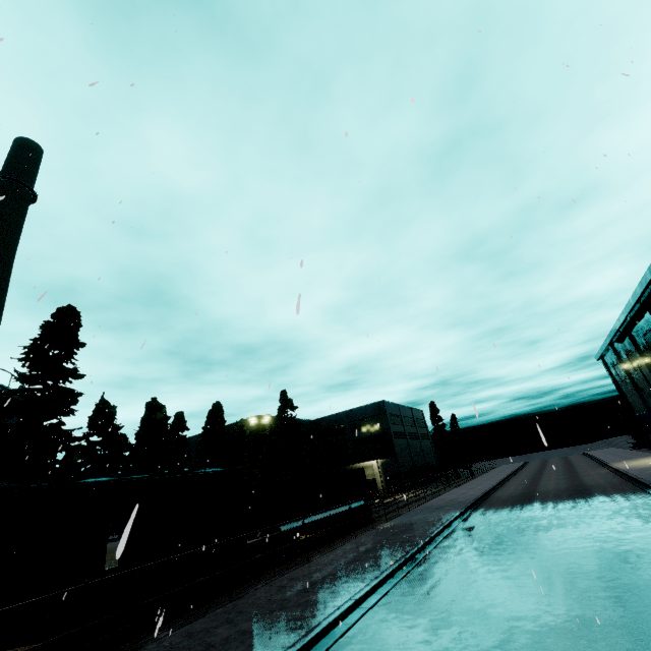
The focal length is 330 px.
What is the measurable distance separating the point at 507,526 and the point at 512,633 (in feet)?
41.3

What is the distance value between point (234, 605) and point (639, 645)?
468 inches

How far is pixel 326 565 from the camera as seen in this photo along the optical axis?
15617 mm

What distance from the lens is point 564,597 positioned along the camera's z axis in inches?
348

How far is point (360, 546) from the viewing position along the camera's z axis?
18234mm

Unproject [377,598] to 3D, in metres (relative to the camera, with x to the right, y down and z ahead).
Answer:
(1.75, 9.14, 10.89)

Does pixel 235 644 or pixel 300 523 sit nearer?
pixel 235 644

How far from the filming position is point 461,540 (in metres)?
16.8

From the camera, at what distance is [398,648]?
25.6ft

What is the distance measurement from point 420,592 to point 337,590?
2.95 metres

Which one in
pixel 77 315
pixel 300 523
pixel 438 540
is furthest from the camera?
pixel 77 315

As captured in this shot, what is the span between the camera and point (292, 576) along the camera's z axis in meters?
14.7

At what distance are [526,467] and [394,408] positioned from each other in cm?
2657

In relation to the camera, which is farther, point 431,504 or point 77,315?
point 431,504

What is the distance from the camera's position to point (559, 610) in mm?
8188

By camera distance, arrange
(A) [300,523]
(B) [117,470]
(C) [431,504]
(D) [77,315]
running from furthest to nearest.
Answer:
(C) [431,504]
(D) [77,315]
(A) [300,523]
(B) [117,470]

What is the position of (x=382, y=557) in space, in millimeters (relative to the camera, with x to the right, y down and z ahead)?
(2658, 10750, 15055)

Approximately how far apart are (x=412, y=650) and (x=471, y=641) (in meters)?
1.38

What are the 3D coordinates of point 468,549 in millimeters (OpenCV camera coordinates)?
(6552, 10282, 14922)

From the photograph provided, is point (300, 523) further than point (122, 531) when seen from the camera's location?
Yes

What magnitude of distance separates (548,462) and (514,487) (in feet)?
129

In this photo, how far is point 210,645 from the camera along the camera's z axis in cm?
913

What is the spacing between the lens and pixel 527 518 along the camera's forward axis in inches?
753
